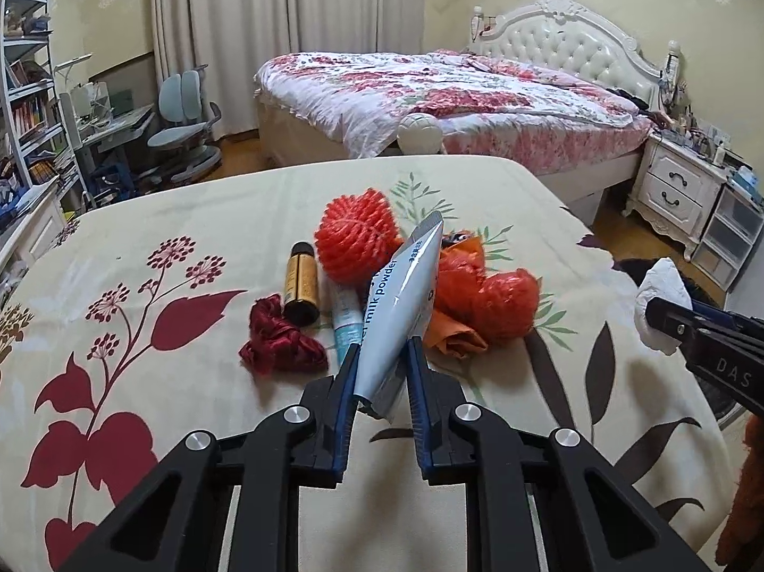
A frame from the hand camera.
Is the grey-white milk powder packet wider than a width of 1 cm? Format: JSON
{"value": true}
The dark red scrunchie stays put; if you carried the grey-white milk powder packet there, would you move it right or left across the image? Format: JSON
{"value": "left"}
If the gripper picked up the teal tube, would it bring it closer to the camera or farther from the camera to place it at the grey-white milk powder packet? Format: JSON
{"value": "closer"}
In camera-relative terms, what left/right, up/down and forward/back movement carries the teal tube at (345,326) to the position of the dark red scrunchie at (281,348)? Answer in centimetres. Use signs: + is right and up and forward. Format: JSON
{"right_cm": -3.4, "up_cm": -0.9, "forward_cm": -2.5}
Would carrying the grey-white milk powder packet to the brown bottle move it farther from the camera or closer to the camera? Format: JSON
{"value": "farther"}
